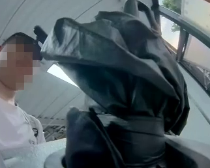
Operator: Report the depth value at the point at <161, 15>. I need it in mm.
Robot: It's roughly 1232 millimeters from the lens.
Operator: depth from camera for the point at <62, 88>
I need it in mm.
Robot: The camera is 2609 millimeters from the point at <62, 88>.
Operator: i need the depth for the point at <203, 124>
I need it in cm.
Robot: That's 106.7 centimeters.
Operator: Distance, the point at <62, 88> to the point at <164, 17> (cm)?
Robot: approx 270.5 centimeters
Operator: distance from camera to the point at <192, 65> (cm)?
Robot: 142.8 centimeters from the camera.
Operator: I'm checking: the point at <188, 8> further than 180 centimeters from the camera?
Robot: nope
